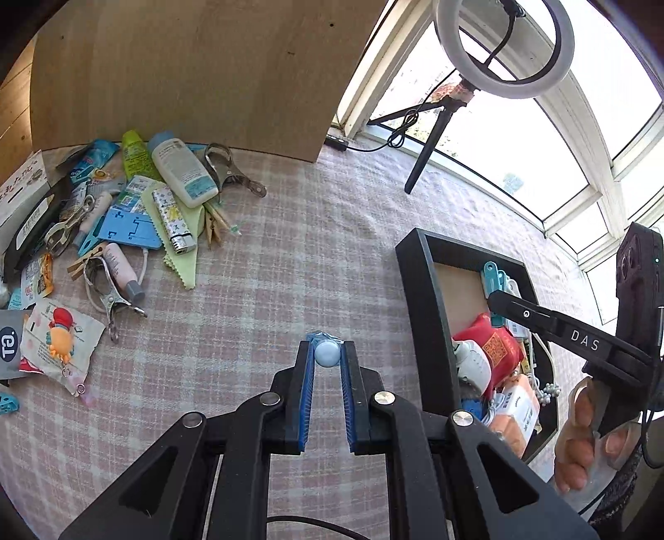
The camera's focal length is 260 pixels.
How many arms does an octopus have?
Eight

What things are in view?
Gripper, ring light, black tray, bottles, packets, metal eyelash curlers, cardboard, windows, a hand

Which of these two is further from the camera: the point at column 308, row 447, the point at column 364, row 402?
The point at column 308, row 447.

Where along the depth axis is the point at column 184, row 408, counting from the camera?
16.9 centimetres.

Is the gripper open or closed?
Slightly open, nearly closed

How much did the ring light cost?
Can't tell from the photo

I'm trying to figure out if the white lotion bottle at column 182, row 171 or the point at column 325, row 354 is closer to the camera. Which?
The point at column 325, row 354.

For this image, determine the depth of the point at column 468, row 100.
27.5 centimetres.

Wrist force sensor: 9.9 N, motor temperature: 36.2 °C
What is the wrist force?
9.9 N

